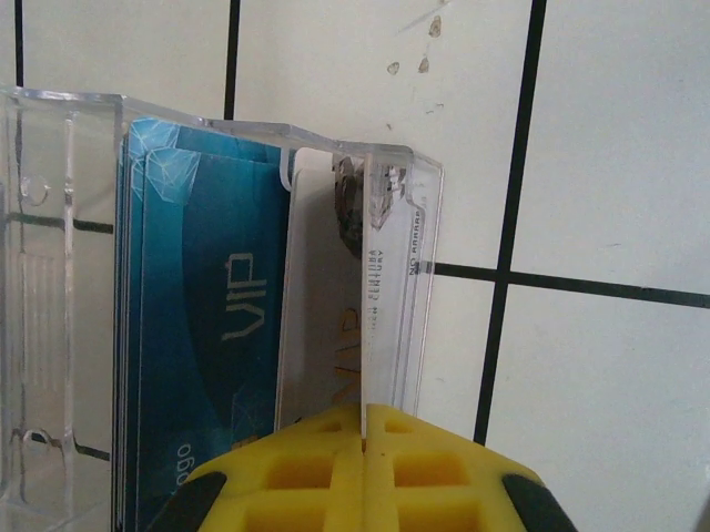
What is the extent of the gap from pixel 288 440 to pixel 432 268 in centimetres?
8.3

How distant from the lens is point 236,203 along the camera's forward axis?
0.320ft

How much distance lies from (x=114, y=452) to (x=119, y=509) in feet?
0.041

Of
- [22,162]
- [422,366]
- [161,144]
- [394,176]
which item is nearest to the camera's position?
[161,144]

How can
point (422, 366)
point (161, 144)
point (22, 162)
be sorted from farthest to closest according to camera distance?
point (22, 162) → point (422, 366) → point (161, 144)

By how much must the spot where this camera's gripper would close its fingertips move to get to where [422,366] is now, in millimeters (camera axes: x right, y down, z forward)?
(22, -1, 53)

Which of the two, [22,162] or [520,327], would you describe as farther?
[22,162]

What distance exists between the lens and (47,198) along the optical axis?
18.4cm

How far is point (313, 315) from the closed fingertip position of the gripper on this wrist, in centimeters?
2.7

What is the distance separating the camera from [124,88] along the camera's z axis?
168mm

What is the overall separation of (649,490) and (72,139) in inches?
9.50

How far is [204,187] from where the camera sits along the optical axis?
0.091 meters

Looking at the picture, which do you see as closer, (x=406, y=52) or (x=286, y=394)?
(x=286, y=394)

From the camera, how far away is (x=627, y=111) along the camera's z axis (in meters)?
0.123

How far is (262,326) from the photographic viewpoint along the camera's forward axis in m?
0.108

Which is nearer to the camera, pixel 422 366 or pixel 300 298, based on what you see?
pixel 300 298

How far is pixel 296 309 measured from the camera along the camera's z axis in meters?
0.102

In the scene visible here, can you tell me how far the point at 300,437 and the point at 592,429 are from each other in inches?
4.10

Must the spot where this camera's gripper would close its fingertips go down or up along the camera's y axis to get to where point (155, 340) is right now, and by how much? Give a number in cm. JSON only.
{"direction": "up", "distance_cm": 2.0}

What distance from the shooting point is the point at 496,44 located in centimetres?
13.1

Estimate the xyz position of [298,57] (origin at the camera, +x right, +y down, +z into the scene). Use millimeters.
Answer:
(-18, -72, 148)

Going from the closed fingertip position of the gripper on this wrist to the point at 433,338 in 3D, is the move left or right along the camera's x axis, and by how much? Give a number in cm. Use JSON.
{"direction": "right", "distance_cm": 2.5}

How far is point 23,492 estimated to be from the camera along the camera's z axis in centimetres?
20.6

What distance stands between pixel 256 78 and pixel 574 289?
0.413ft

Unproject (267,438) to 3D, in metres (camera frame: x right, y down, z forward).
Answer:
(-0.015, 0.029, 0.076)

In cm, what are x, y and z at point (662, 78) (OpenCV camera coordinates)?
(8.6, -5.3, 12.0)

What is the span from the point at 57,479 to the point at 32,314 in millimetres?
77
